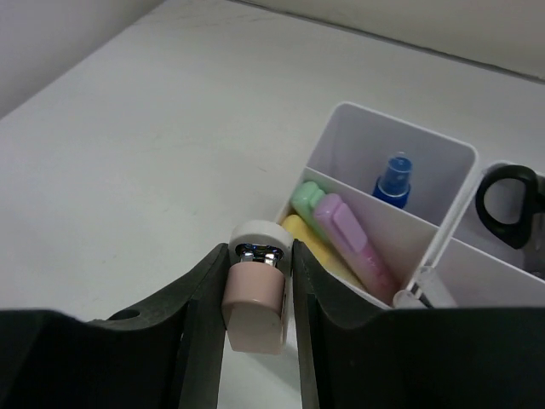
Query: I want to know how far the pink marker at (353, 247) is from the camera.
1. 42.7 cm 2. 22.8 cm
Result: 2
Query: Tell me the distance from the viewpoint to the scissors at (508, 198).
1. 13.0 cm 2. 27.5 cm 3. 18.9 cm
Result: 3
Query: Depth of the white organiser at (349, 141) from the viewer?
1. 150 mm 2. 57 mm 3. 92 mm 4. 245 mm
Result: 4
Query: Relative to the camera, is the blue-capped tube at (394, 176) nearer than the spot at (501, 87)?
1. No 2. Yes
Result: 2
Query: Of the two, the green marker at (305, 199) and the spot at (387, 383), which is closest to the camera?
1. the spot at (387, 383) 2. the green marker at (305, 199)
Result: 1
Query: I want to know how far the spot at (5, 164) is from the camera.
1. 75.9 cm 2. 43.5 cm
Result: 2
